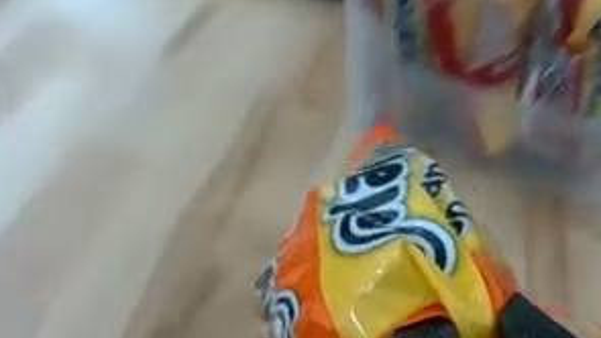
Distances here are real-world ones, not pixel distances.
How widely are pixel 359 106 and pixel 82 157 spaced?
15.5 centimetres

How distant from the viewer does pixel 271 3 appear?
515 mm

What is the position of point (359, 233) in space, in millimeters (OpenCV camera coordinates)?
(10, 10, 106)

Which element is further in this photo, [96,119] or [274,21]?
[274,21]

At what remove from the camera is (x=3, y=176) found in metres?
0.356

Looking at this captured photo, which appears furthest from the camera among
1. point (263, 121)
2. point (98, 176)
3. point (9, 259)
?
point (263, 121)

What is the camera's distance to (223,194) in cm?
35.5

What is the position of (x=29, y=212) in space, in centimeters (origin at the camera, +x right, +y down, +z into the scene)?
(-12.7, 2.2, 33.9)

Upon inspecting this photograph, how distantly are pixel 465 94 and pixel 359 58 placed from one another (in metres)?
0.065

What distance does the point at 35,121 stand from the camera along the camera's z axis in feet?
1.283

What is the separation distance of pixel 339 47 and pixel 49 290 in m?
0.259

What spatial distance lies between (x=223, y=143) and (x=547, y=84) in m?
0.184

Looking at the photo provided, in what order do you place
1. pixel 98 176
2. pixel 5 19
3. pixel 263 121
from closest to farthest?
pixel 98 176, pixel 263 121, pixel 5 19

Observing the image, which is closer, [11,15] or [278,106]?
[278,106]

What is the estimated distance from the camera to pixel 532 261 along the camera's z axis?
1.084ft

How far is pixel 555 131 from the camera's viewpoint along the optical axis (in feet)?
1.158

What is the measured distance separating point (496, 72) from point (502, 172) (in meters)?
0.059

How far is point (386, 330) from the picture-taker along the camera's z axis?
93 mm

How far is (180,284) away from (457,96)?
0.176 metres

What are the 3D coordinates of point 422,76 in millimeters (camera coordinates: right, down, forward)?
(68, -51, 362)

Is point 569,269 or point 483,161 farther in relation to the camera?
point 483,161

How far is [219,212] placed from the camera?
0.346m

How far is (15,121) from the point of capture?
390 millimetres
